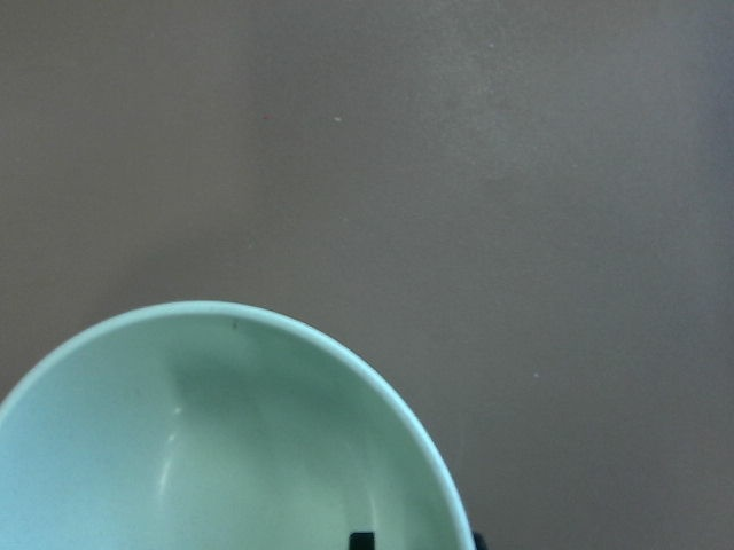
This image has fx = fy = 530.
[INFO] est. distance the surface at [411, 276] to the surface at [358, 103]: 6.6 cm
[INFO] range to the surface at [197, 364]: 17.0 cm
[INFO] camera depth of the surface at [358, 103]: 19.1 cm
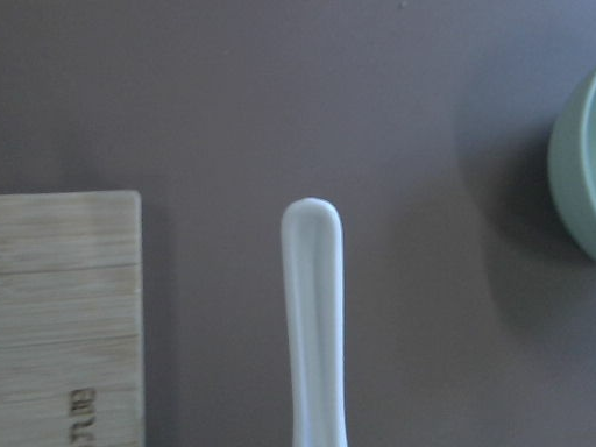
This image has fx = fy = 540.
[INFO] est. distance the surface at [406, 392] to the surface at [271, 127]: 15.5 cm
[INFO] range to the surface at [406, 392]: 28.6 cm
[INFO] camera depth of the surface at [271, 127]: 28.1 cm
